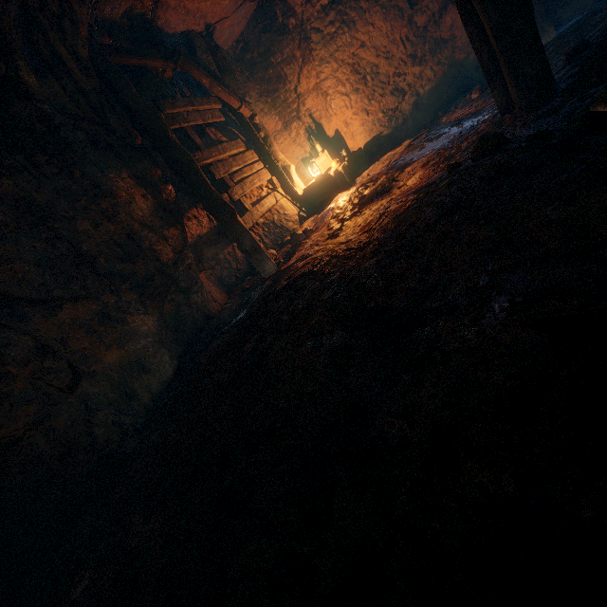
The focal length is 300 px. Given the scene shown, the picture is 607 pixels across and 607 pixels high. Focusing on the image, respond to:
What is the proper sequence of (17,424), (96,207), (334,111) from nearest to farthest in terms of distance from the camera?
(17,424) → (96,207) → (334,111)

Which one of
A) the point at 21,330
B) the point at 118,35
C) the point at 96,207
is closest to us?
the point at 21,330

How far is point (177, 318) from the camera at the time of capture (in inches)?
190

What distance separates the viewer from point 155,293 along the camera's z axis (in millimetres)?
4621

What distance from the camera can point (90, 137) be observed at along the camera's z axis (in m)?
4.21

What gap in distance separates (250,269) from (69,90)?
3.76 meters

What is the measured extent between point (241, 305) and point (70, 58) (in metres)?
3.95

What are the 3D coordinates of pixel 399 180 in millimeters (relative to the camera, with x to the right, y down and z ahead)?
(1513, -1930, 4770)

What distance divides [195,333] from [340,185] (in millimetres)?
5075

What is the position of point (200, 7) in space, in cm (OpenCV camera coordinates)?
(-199, -574, 588)

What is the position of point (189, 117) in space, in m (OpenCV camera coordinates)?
(-2.12, -3.45, 5.62)

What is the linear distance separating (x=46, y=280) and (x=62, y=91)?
105 inches

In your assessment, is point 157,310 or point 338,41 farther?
point 338,41

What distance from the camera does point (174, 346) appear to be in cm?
464

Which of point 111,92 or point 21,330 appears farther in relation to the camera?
point 111,92

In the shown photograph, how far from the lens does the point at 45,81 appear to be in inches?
153

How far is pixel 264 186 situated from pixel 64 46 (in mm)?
4001

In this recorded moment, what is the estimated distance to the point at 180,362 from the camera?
175 inches

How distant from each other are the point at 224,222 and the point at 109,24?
3.59m

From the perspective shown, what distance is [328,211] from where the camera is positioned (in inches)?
237

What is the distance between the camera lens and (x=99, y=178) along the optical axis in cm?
406

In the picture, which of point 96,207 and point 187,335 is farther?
point 187,335

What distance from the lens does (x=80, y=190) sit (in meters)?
3.91
